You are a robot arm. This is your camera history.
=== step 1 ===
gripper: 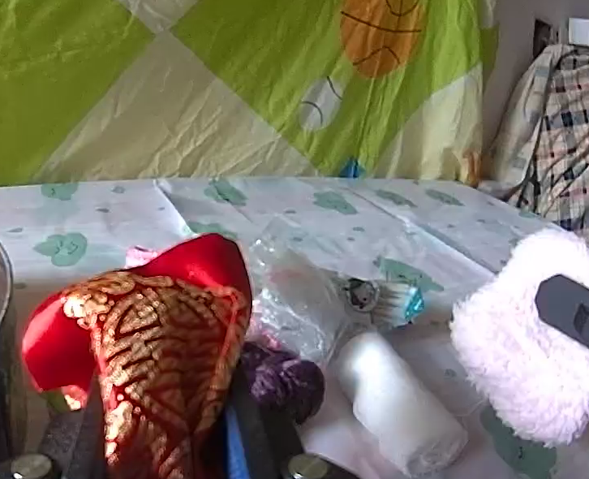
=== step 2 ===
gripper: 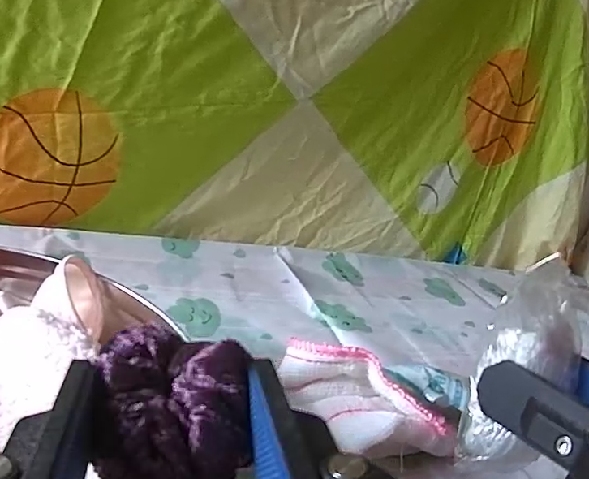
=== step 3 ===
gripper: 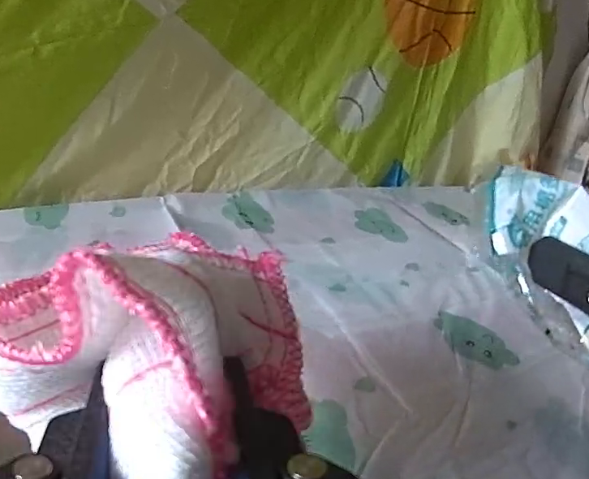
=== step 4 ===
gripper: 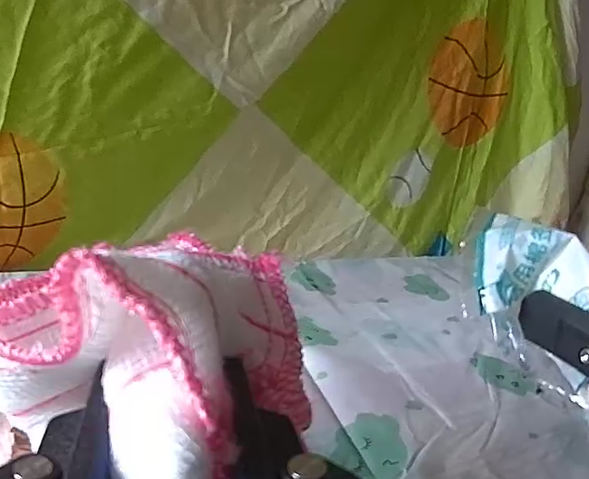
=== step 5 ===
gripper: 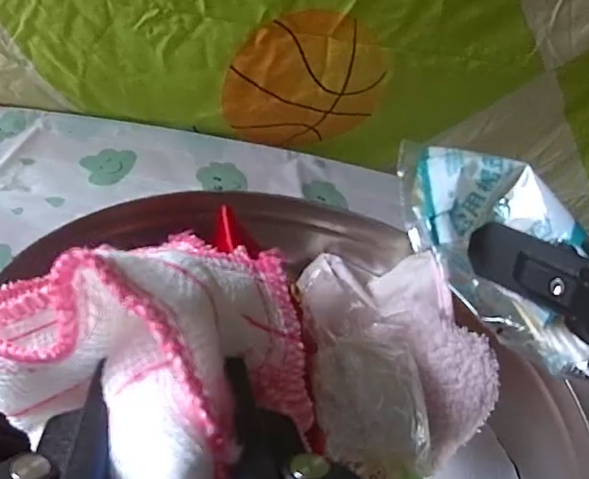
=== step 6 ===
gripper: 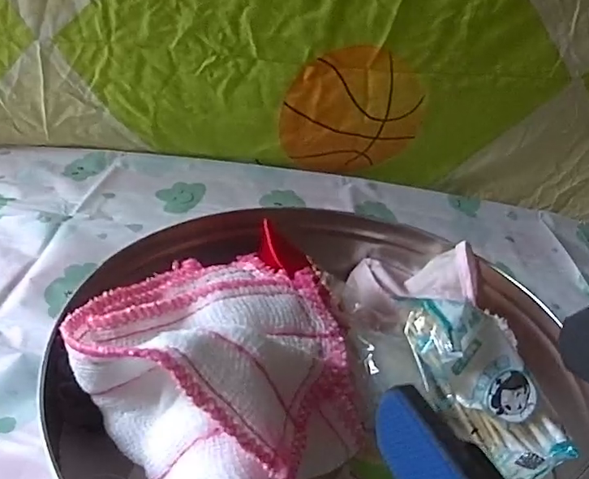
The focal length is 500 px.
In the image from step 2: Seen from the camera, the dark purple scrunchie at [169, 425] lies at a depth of 4 in.
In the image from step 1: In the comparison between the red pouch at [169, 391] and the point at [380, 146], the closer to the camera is the red pouch at [169, 391].
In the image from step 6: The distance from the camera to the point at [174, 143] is 20 in.
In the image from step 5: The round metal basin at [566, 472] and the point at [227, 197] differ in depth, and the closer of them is the round metal basin at [566, 472].
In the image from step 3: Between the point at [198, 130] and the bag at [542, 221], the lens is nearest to the bag at [542, 221].
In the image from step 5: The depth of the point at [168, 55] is 16 in.
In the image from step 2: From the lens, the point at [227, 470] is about 4 in away.
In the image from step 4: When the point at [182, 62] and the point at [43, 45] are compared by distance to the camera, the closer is the point at [43, 45].
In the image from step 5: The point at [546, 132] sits 20 in from the camera.
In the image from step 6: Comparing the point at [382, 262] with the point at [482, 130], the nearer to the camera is the point at [382, 262].
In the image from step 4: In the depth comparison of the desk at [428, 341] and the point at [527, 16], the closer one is the desk at [428, 341].
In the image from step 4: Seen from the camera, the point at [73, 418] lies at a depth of 3 in.
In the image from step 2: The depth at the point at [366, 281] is 21 in.
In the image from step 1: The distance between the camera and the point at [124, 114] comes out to 20 in.
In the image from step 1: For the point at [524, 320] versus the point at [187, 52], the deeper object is the point at [187, 52].
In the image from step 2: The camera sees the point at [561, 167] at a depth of 26 in.
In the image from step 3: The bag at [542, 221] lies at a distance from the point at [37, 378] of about 7 in.
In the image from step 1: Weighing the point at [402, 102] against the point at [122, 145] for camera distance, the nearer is the point at [122, 145].
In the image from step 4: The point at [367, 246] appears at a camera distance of 23 in.
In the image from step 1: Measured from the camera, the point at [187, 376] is 4 in away.
